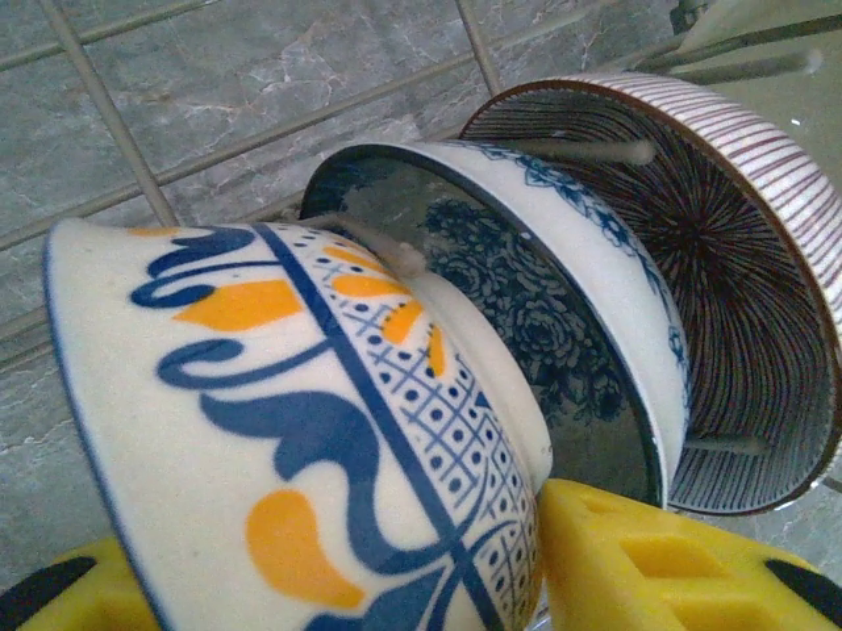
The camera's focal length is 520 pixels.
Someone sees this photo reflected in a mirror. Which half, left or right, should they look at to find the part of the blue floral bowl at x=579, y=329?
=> left
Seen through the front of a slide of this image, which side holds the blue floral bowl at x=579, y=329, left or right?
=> right
